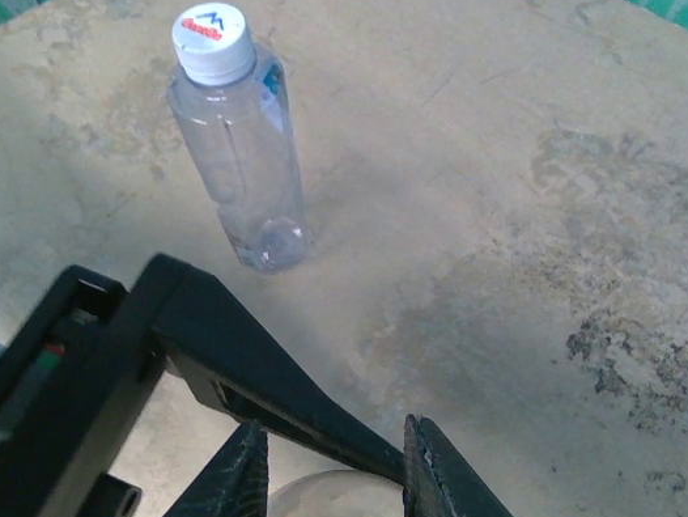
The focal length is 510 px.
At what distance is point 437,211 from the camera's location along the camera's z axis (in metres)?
0.381

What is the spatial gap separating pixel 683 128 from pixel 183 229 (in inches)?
15.70

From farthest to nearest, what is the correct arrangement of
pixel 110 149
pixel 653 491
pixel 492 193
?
pixel 110 149 > pixel 492 193 > pixel 653 491

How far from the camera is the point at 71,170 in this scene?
411 millimetres

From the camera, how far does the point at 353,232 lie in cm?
37.5

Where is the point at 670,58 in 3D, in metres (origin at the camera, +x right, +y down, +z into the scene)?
(0.283, -0.173, 0.453)

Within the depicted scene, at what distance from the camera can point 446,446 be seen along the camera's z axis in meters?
0.078

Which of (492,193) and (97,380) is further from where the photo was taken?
(492,193)

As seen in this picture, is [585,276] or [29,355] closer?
[29,355]

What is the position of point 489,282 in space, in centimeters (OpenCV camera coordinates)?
(9.9, 1.6, 35.2)

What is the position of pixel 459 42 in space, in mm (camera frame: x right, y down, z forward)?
(105, -195, 471)

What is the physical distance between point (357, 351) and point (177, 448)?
12.5 centimetres

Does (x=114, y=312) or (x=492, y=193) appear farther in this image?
(x=492, y=193)

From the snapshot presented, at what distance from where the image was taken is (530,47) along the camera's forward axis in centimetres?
46.5

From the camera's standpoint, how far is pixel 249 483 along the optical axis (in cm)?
7.6

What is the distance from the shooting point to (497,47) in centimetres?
46.6

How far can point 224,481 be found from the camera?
6.8cm

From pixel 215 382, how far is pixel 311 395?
24 mm

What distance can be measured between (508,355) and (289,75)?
300mm

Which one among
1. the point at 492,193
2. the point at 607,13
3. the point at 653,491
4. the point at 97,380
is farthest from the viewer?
the point at 607,13

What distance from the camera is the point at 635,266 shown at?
0.355 metres

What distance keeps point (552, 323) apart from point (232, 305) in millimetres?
269

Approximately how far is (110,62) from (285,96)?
31.1 cm
